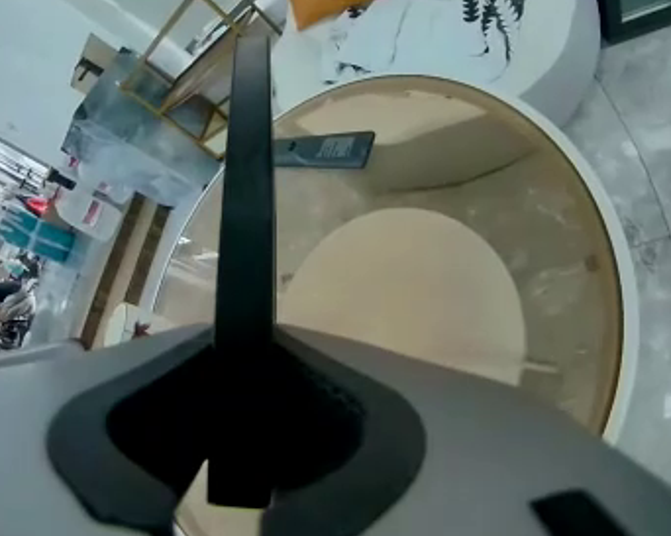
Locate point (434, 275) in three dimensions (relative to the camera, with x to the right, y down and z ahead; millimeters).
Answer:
(162, 16, 509)

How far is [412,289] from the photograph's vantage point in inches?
20.65

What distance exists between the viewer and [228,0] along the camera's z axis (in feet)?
3.483

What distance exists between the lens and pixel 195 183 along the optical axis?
137.0cm

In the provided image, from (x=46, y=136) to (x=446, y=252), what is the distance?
10.706ft

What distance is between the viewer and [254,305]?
87 millimetres

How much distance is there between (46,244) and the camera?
2.313 m

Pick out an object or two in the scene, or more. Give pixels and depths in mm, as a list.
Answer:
- dark remote (320,150): 332 mm

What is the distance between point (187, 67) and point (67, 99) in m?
1.166

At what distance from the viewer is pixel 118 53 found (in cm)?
94.0

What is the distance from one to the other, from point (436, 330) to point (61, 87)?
2451 mm

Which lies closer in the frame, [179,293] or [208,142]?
[179,293]

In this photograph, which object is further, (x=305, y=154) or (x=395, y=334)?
(x=395, y=334)

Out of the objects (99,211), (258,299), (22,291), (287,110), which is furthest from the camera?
(22,291)

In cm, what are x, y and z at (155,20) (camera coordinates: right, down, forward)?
(-92.3, -130.8, 102.2)

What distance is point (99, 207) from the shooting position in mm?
1638

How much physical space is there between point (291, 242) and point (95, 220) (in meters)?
1.864

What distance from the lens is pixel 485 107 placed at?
249 millimetres
